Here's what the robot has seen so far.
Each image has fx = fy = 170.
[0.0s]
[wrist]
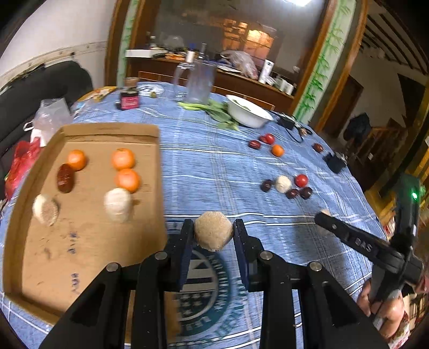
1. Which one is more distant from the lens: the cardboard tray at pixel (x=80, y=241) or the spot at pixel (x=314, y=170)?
The spot at pixel (x=314, y=170)
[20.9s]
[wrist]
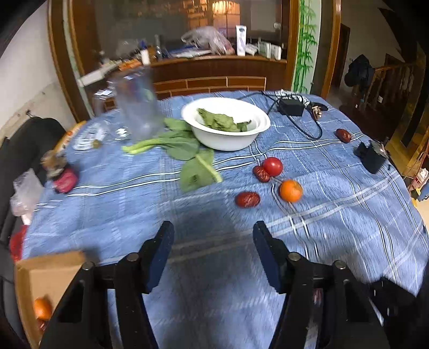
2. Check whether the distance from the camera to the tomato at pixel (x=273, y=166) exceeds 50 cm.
No
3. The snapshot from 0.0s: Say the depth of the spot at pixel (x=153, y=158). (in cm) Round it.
26 cm
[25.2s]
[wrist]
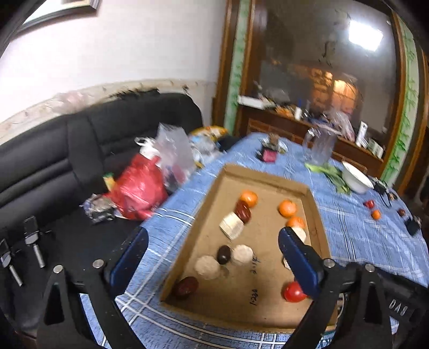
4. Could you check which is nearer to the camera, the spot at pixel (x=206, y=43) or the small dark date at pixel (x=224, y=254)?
The small dark date at pixel (x=224, y=254)
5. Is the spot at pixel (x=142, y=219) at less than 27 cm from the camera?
No
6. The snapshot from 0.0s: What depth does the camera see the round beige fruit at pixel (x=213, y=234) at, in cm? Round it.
11 cm
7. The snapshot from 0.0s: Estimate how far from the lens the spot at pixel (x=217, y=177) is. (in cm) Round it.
27 cm
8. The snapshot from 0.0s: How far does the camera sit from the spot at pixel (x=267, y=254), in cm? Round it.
8 cm
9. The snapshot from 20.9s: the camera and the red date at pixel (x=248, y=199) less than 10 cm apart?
No
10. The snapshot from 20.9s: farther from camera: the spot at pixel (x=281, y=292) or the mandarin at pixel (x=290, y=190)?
The mandarin at pixel (x=290, y=190)
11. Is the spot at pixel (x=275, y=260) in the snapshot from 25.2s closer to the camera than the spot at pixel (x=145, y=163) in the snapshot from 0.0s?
Yes
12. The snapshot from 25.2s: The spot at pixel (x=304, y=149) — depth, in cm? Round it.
50 cm
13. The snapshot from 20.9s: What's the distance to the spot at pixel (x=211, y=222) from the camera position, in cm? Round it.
20 cm
